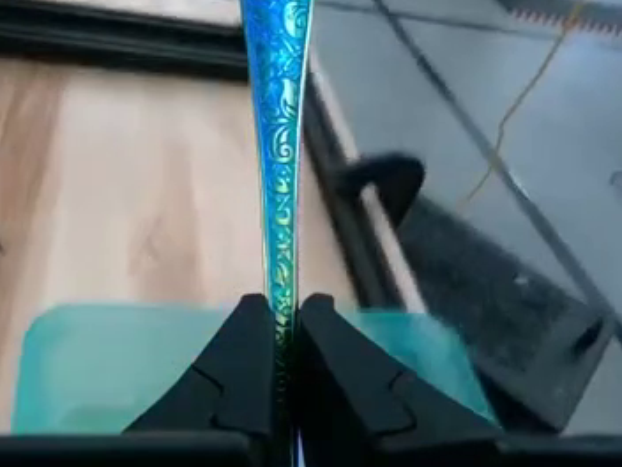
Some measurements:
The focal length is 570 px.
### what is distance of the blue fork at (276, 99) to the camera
about 0.098 meters

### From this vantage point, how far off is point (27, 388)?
about 0.197 meters

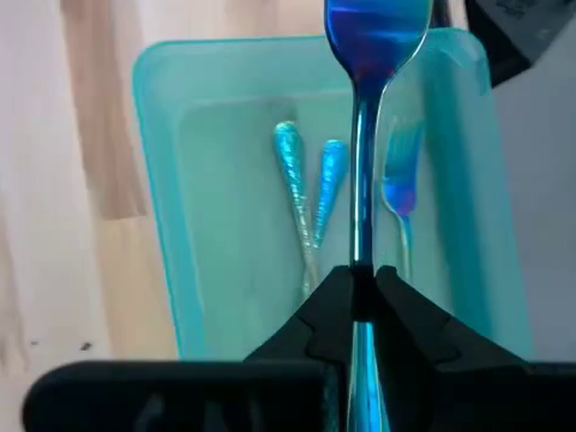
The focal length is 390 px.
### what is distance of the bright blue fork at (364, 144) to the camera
about 0.101 meters

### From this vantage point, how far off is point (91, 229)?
about 0.244 meters

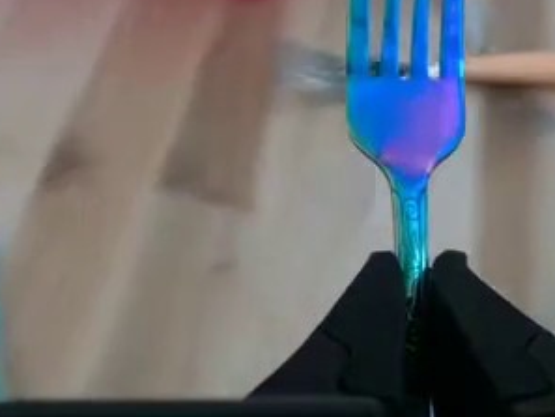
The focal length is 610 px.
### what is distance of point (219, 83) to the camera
about 0.274 meters

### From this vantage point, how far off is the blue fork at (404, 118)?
about 0.115 meters

